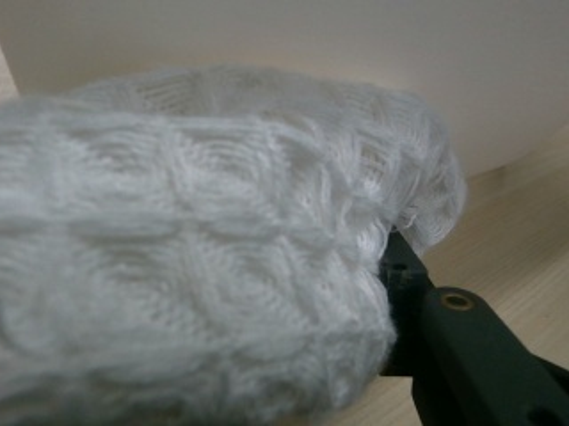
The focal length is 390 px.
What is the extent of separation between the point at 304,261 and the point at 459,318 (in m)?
0.030

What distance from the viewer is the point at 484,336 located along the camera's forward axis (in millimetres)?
63

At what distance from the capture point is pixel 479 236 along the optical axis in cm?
19.4

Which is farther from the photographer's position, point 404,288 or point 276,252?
point 404,288

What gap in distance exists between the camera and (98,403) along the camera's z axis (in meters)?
0.052

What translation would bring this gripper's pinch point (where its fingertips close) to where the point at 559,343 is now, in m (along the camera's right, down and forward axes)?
(0.111, 0.051, 0.055)

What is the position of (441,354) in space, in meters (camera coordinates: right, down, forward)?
(0.026, 0.023, 0.063)

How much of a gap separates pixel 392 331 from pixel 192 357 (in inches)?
1.59

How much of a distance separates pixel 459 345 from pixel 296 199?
0.115 ft

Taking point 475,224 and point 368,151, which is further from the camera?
point 475,224

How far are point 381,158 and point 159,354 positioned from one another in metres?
0.053

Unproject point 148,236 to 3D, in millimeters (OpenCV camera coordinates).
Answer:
(-19, 3, 55)

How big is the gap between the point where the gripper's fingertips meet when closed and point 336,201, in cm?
4.3

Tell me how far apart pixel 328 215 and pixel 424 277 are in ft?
0.100

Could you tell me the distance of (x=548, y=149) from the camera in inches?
10.32

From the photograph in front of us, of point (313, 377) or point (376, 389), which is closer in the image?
point (313, 377)

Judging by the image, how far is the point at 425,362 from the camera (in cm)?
7.2

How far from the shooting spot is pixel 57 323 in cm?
5.0

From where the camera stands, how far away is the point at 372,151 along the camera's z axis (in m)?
0.076

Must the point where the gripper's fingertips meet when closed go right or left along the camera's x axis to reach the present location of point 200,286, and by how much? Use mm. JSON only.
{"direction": "left", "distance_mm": 24}

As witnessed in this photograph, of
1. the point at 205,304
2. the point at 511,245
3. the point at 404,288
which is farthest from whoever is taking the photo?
the point at 511,245

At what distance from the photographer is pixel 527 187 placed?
0.230 metres

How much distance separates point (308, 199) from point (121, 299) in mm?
33

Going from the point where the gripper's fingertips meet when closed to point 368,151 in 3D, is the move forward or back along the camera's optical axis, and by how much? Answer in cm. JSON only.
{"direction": "back", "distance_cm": 3.8}

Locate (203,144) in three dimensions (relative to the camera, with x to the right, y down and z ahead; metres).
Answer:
(-0.013, -0.011, 0.061)

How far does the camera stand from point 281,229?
6.3 cm

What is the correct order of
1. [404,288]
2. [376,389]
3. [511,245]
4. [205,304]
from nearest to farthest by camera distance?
1. [205,304]
2. [404,288]
3. [376,389]
4. [511,245]
